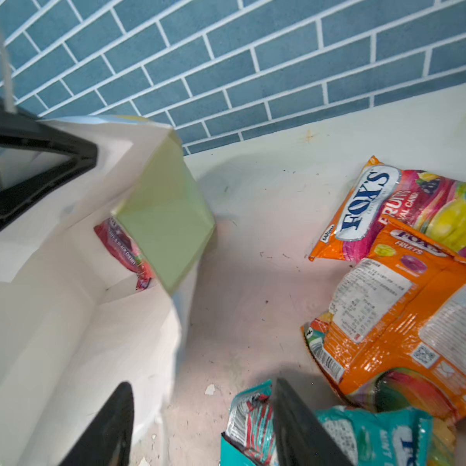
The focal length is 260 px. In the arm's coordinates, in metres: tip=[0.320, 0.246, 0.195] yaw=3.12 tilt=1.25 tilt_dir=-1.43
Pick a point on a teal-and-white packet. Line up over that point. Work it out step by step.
Teal-and-white packet: at (364, 436)
Going straight down, the gripper lands at: (294, 454)
Gap right in the picture ≈ 0.054 m
Gap up in the picture ≈ 0.000 m
Picture right, in the arm's axes = (cos(yaw), sin(yaw)) = (cos(3.12), sin(3.12)) = (-1.000, 0.022)
Picture up, in the arm's axes = (-sin(yaw), cos(yaw)) = (-0.022, -1.000)
Move = gap right × picture right + gap up × picture up = 0.054 × (-1.000, 0.022) + 0.000 × (-0.022, -1.000) = (-0.054, 0.001) m
New position = tip + move = (0.320, 0.246) + (-0.054, 0.001) = (0.266, 0.247) m
Length of the move = √((-0.054)² + 0.001²) = 0.054 m
Lined up to begin with (within 0.02 m)? 0.054 ≥ 0.02, so no
